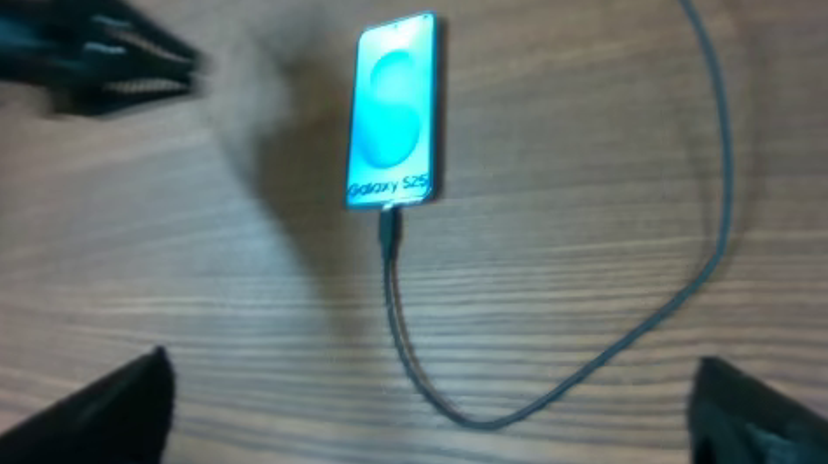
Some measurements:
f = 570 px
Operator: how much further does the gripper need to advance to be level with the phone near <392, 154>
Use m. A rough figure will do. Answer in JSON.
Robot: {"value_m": 0.29}
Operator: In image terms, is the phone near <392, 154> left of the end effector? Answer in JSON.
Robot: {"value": true}
